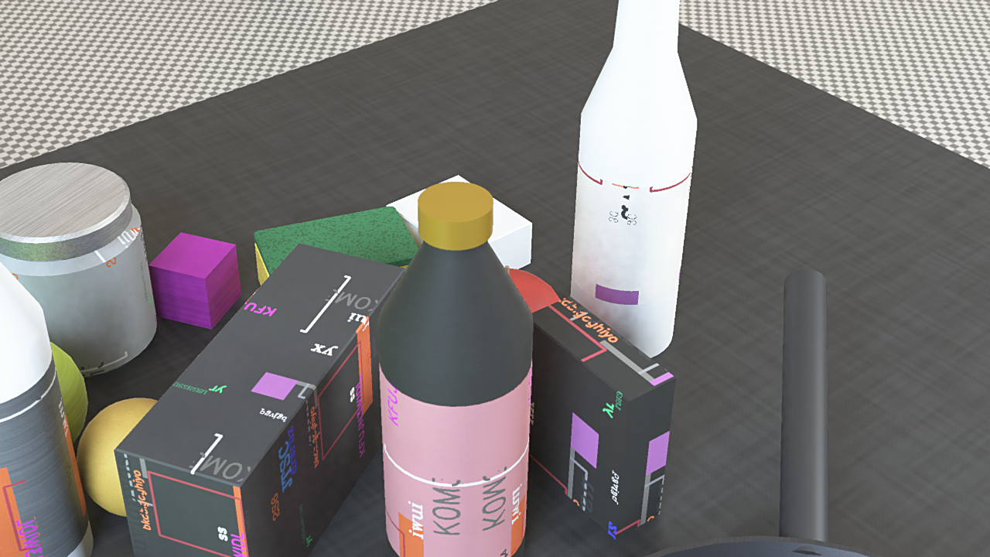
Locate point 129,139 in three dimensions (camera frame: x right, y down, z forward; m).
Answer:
(-0.255, -0.097, 0.959)

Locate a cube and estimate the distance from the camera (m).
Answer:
(195, 280), 0.769 m

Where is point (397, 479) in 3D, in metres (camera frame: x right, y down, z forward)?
(-0.042, 0.087, 0.599)

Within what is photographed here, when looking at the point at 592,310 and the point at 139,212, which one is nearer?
the point at 592,310

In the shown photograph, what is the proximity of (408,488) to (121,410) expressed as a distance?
0.489ft

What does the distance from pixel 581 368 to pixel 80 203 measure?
0.929 feet

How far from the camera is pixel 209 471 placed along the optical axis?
564 millimetres

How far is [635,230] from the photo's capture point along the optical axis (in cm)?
71.7

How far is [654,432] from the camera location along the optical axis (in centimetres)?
63.2

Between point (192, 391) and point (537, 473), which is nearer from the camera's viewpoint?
point (192, 391)

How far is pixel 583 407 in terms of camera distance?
0.64m

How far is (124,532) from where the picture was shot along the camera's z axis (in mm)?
657

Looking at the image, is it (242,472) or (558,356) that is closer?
(242,472)

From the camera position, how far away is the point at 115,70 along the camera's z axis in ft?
8.72

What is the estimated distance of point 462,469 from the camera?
0.58 m

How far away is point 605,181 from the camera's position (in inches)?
27.77

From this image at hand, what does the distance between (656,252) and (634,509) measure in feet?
0.47

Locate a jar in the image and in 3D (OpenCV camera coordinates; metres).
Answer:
[80,261], at (-0.212, -0.009, 0.705)

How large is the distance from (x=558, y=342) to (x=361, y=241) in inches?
7.81
